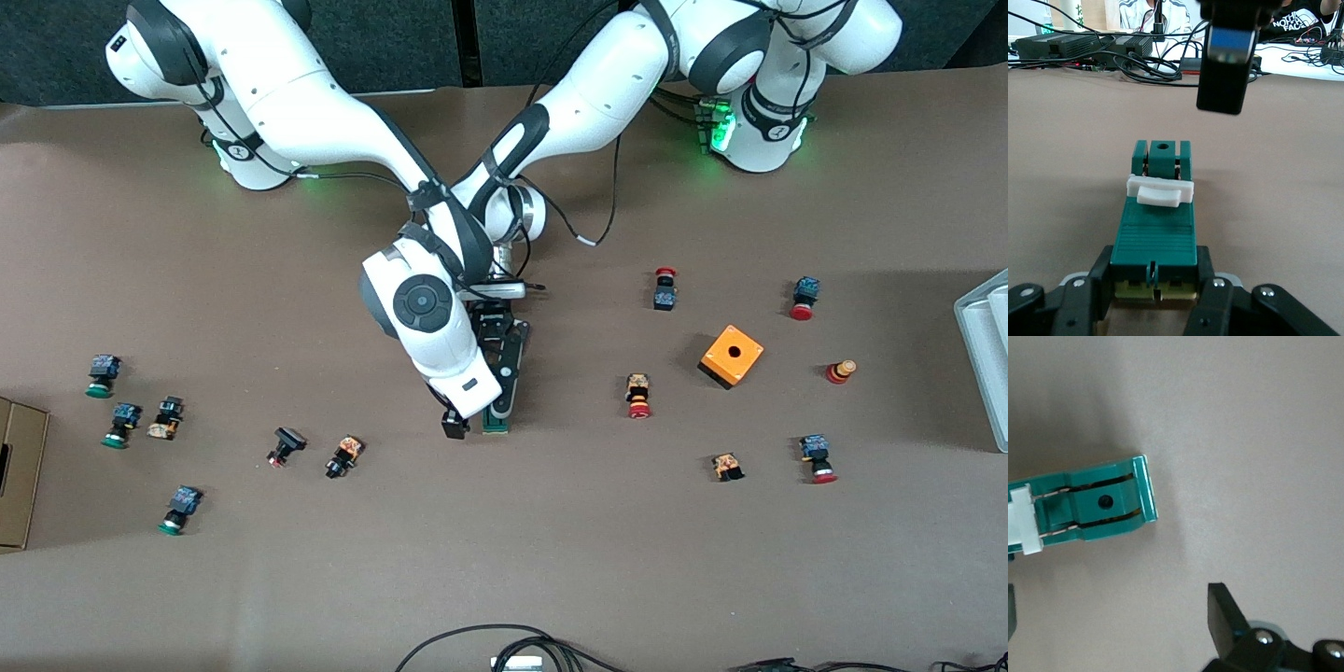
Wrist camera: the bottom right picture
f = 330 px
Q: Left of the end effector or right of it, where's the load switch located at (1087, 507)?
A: left
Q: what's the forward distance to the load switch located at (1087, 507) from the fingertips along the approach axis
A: 3.2 centimetres
